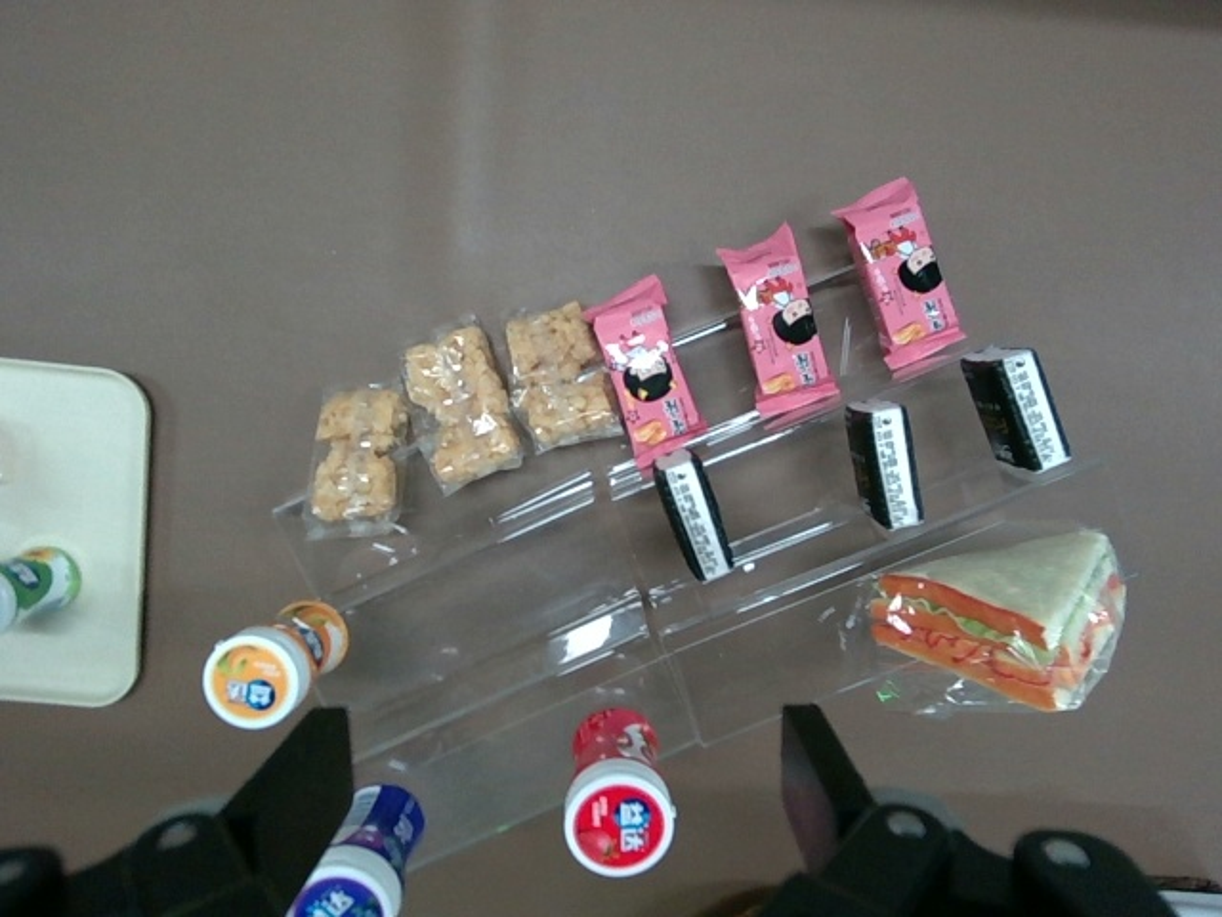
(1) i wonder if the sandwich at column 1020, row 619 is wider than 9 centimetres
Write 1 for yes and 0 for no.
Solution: 1
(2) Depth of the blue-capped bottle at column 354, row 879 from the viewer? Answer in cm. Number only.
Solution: 36.0
